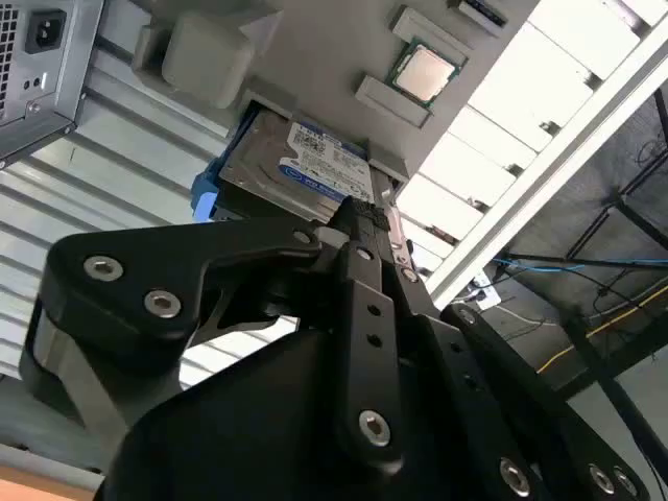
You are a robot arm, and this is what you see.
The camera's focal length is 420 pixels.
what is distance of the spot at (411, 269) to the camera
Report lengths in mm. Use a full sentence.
The spot at (411, 269) has a depth from the camera of 132 mm.
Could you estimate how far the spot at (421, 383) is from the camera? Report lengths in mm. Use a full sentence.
The depth of the spot at (421, 383) is 89 mm.
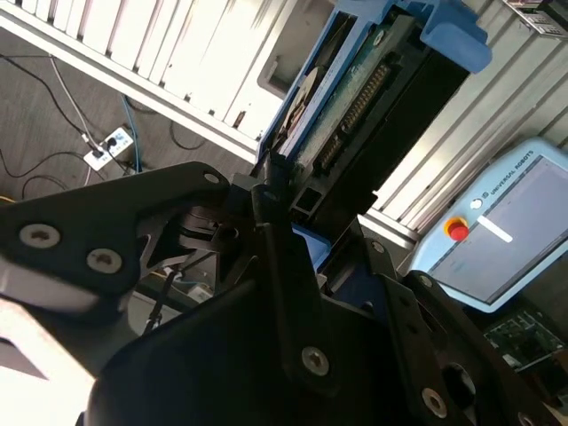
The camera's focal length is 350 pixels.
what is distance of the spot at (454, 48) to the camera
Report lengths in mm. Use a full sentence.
The spot at (454, 48) has a depth from the camera of 96 mm.
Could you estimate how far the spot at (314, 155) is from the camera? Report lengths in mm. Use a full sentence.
The depth of the spot at (314, 155) is 127 mm.
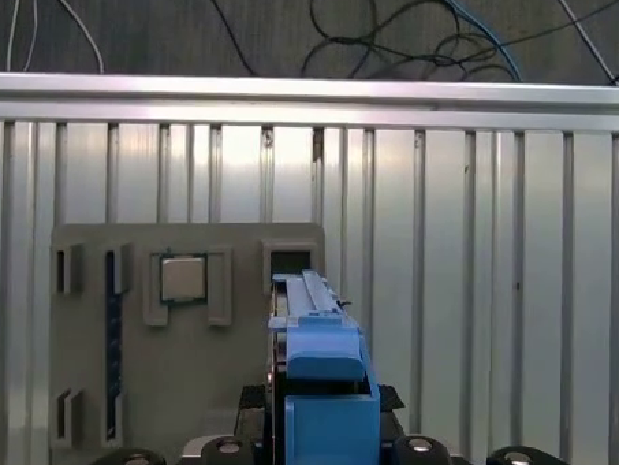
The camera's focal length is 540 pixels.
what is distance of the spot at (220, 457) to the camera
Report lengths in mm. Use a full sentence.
The spot at (220, 457) has a depth from the camera of 108 mm.
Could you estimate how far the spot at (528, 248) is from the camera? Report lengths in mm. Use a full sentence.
The depth of the spot at (528, 248) is 439 mm.
